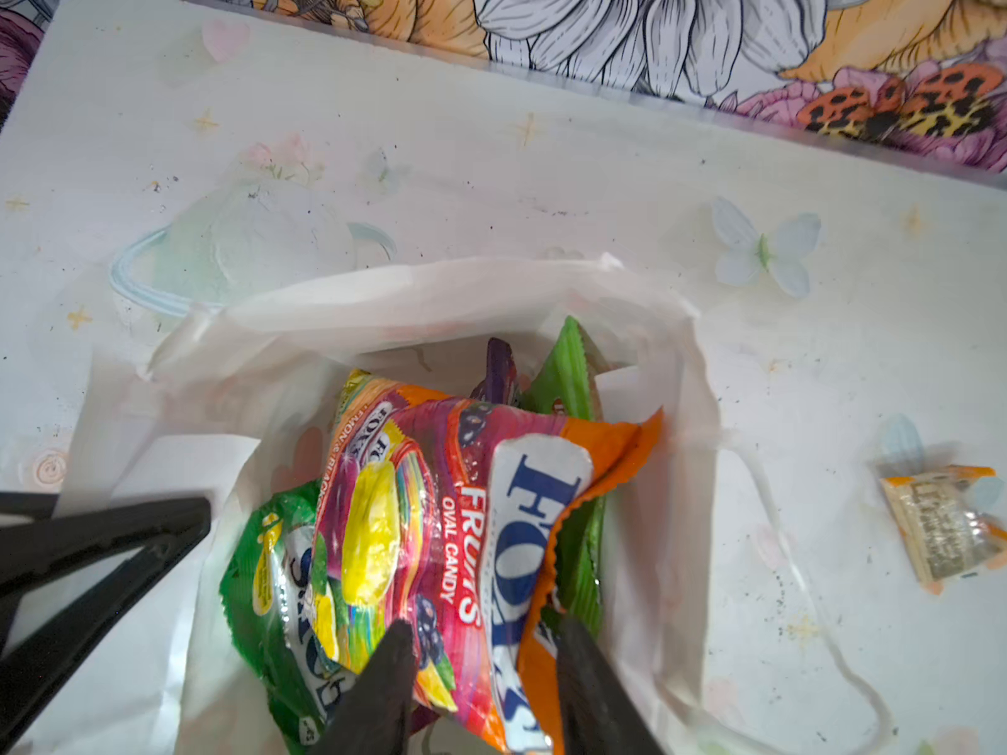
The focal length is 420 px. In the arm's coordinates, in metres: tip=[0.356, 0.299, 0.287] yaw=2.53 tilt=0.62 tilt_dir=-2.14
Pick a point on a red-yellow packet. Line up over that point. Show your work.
Red-yellow packet: pixel (455, 480)
Where the gripper would land: (483, 592)
Offset right in the image: about -0.010 m
Offset up in the image: about 0.031 m
Image right, in the arm's axes = (cos(yaw), sin(yaw)) = (cos(2.53), sin(2.53)) = (-0.819, 0.574)
Image up, in the arm's axes = (-sin(yaw), cos(yaw)) = (-0.574, -0.819)
Move = offset right * image right + offset up * image up = -0.010 * (-0.819, 0.574) + 0.031 * (-0.574, -0.819) = (-0.010, -0.031) m
Target = tip + move = (0.356, 0.299) + (-0.010, -0.031) = (0.346, 0.268) m
Length of the move = sqrt((-0.010)^2 + (-0.031)^2) = 0.033 m
Already lined up (within 0.02 m)? 0.033 >= 0.02, so no
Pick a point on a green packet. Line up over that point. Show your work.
Green packet: pixel (267, 575)
Where the gripper would land: (483, 592)
Offset right in the image: about -0.092 m
Offset up in the image: about -0.005 m (as if seen from straight overhead; perspective puts the point's pixel above the landing spot)
Image right, in the arm's axes = (cos(yaw), sin(yaw)) = (cos(2.53), sin(2.53)) = (-0.819, 0.574)
Image up, in the arm's axes = (-sin(yaw), cos(yaw)) = (-0.574, -0.819)
Move = offset right * image right + offset up * image up = -0.092 * (-0.819, 0.574) + (-0.005) * (-0.574, -0.819) = (0.078, -0.049) m
Target = tip + move = (0.356, 0.299) + (0.078, -0.049) = (0.434, 0.250) m
Length of the move = sqrt(0.078^2 + (-0.049)^2) = 0.092 m
Already lined up (within 0.02 m)? 0.092 >= 0.02, so no
